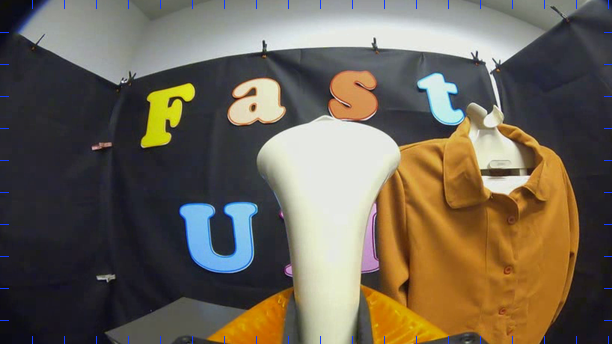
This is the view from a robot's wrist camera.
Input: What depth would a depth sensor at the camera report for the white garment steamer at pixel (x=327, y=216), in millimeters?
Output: 115
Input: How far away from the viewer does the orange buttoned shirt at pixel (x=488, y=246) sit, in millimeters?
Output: 287
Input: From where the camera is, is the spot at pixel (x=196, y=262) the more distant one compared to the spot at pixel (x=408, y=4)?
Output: no
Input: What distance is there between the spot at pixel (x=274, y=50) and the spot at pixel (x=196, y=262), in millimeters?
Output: 1133
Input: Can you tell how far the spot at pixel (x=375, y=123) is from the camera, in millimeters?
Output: 913
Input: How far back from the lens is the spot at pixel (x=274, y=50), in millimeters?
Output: 1028
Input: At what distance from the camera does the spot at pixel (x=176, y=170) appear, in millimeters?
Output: 936
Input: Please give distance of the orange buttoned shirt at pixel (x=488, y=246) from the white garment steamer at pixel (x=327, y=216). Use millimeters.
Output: 340
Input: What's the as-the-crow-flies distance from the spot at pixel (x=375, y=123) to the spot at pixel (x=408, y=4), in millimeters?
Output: 1044
